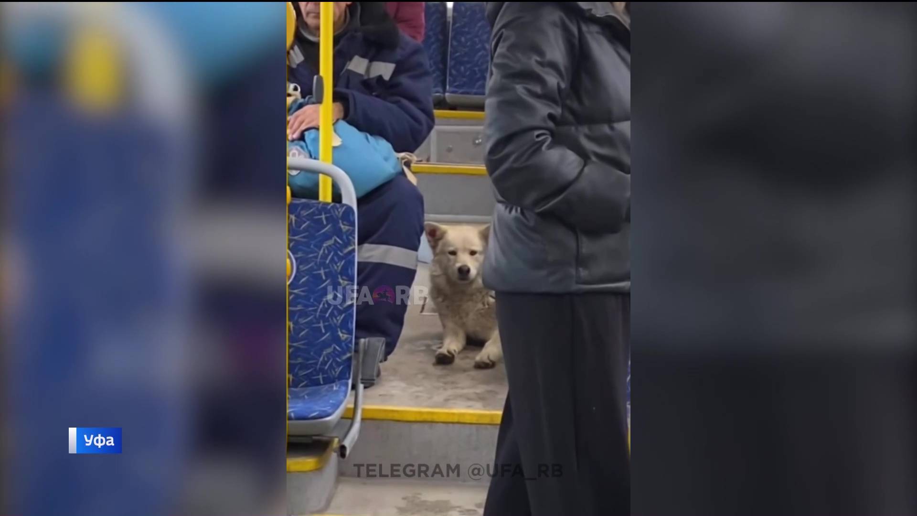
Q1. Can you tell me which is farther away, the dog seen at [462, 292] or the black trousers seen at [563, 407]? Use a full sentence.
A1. Between the black trousers seen at [563, 407] and the dog seen at [462, 292], the one that lies farther from the camera is the dog.

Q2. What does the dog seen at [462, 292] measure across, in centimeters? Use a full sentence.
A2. The span of the dog seen at [462, 292] from edge to edge is 17.9 cm.

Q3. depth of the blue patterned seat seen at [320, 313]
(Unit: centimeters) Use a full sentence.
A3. Measured from the camera, the blue patterned seat seen at [320, 313] is 307.8 cm away.

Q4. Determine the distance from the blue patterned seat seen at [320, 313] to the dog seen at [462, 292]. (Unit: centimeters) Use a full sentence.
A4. The blue patterned seat seen at [320, 313] and the dog seen at [462, 292] sit about 47.0 cm from each other.

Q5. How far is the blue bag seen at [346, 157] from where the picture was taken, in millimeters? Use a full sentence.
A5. In camera coordinates, the blue bag seen at [346, 157] has a depth of 3024 mm.

